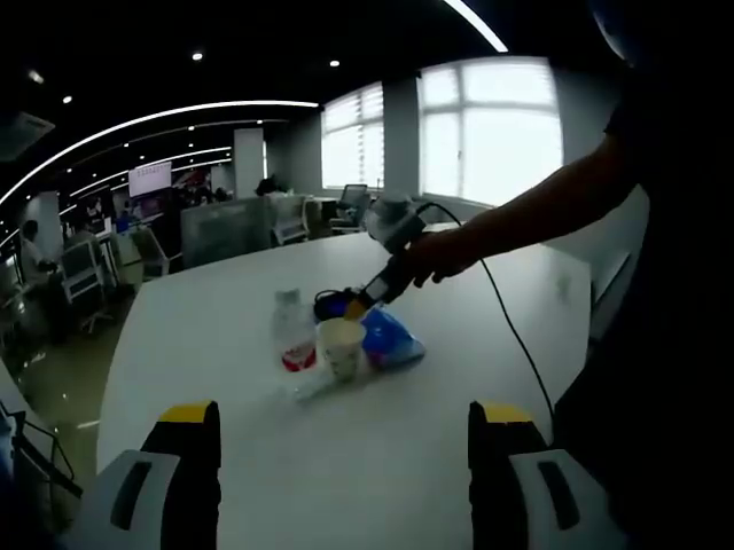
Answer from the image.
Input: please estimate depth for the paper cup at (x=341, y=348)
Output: 34.8 cm.
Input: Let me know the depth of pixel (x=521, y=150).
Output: 154.7 cm.
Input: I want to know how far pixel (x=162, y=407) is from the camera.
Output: 29.1 cm.
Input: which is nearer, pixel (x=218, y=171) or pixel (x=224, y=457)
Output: Pixel (x=224, y=457).
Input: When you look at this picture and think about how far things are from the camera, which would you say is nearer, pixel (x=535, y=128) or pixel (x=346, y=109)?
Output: Pixel (x=535, y=128).
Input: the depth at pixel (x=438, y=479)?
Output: 21.5 cm.
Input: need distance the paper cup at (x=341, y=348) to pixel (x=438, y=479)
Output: 22.8 cm.
